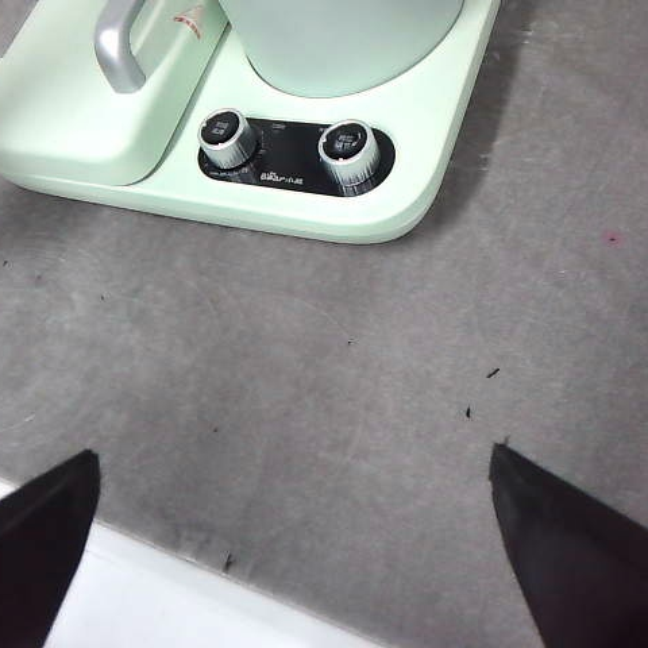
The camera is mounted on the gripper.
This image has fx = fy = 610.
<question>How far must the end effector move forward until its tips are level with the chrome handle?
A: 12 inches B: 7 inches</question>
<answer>A: 12 inches</answer>
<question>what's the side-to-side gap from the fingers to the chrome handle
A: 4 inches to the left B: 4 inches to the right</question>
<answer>A: 4 inches to the left</answer>
